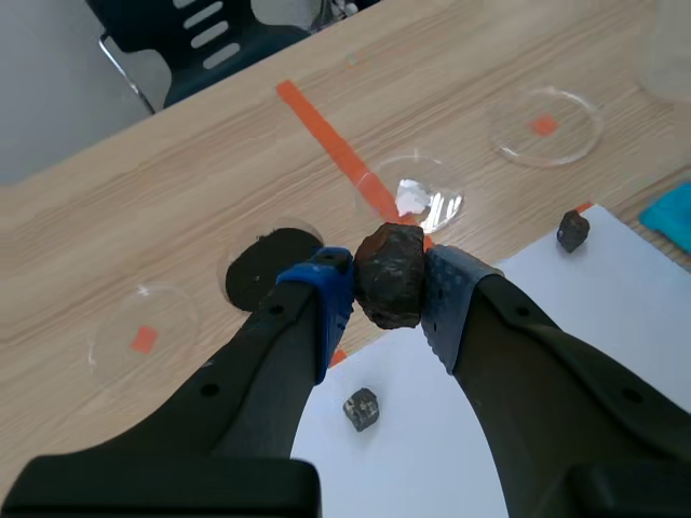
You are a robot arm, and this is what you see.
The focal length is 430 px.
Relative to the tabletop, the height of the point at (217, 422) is 8.0 inches.
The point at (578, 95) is 0.0 inches above the tabletop.
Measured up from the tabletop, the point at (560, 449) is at 7.0 inches.
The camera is 10.7 inches above the tabletop.
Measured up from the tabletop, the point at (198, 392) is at 7.9 inches.
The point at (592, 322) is 0.0 inches above the tabletop.
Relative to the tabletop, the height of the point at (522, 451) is 6.4 inches.
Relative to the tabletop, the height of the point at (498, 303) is 6.9 inches.
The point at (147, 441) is 8.1 inches above the tabletop.
